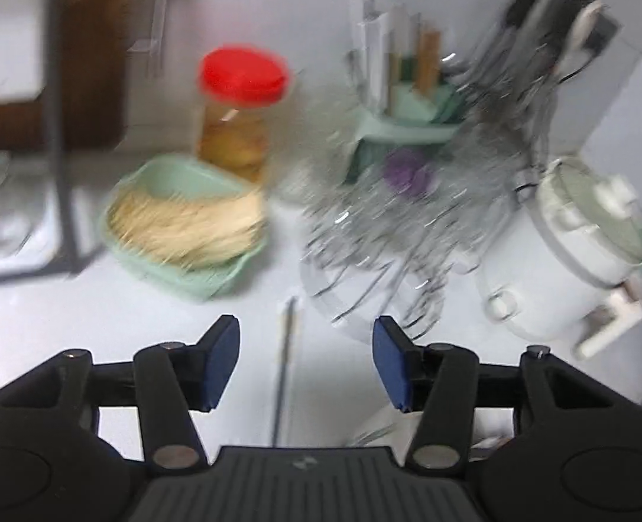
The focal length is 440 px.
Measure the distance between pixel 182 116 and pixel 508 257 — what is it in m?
0.43

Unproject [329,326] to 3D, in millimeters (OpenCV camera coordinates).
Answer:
(9, 67, 451)

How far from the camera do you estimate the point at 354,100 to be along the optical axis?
18.21 inches

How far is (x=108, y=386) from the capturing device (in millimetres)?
90

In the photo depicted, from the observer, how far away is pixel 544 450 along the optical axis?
0.197ft

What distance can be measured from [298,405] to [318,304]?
0.385 ft

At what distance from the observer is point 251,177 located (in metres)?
0.47

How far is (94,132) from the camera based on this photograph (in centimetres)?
36.5

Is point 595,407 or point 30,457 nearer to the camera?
point 30,457

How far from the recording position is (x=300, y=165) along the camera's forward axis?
49.5 cm

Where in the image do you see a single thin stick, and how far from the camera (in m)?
(286, 372), 0.401 m

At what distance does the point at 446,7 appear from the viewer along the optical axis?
507 mm

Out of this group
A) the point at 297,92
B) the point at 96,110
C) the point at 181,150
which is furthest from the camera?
the point at 181,150

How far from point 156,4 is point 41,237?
0.25 metres

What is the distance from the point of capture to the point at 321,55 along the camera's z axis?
499 mm

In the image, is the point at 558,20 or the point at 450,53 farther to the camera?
the point at 450,53

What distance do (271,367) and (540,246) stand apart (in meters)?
0.32

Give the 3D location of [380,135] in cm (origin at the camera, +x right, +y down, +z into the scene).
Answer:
(6.8, -14.2, 48.8)
